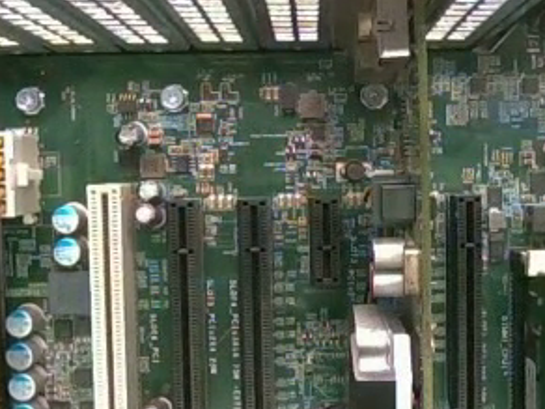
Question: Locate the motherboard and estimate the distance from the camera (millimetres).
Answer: 273,127, 218 millimetres

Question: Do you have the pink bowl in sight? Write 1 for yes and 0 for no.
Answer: 0

